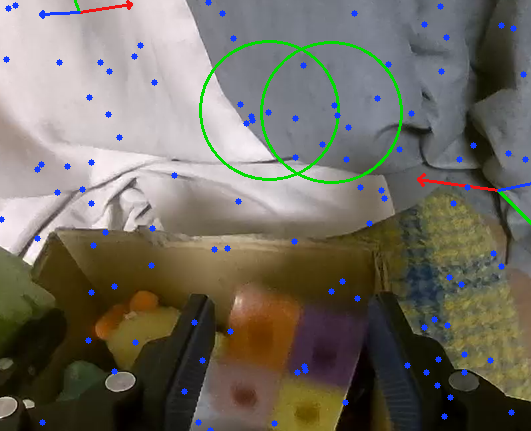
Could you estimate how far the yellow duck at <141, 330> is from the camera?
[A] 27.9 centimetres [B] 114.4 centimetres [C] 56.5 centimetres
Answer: A
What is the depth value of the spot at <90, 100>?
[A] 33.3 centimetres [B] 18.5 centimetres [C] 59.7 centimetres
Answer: A
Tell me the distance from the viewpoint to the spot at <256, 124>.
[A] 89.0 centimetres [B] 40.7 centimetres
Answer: B
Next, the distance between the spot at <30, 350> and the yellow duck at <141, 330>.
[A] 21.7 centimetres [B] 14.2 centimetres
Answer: B
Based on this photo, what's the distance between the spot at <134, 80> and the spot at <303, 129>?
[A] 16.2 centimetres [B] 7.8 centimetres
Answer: A
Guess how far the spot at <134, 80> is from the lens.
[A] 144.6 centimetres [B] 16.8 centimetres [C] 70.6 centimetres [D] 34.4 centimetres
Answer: D
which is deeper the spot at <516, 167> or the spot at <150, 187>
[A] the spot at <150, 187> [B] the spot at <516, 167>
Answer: A
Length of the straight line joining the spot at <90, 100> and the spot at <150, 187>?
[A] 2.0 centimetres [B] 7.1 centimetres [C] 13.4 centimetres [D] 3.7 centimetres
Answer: C
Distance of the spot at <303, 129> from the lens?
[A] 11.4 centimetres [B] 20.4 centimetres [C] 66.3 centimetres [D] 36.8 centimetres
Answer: D
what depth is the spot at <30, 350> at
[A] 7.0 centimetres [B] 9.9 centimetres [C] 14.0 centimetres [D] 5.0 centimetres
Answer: C
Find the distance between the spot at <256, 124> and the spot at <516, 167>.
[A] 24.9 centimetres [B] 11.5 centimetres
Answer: A
